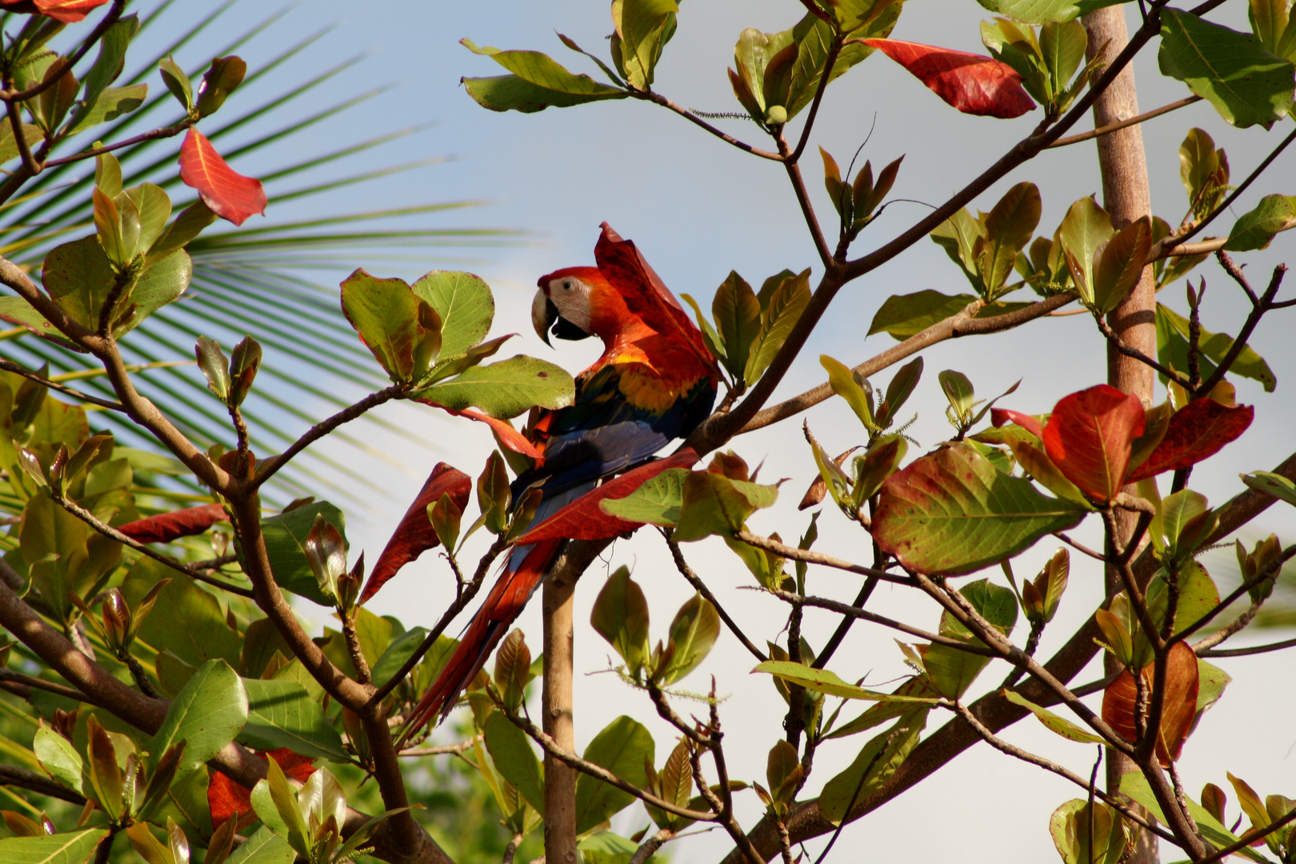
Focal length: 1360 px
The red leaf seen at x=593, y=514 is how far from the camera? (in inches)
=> 54.8 in.
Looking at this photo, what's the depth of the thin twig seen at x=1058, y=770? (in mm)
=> 1369 mm.
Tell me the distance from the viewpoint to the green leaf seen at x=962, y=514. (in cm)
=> 119.3 cm.
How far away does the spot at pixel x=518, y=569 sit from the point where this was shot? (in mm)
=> 1923 mm.
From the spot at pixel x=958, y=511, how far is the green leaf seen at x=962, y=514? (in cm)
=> 0.4 cm.
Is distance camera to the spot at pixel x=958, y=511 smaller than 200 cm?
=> Yes.
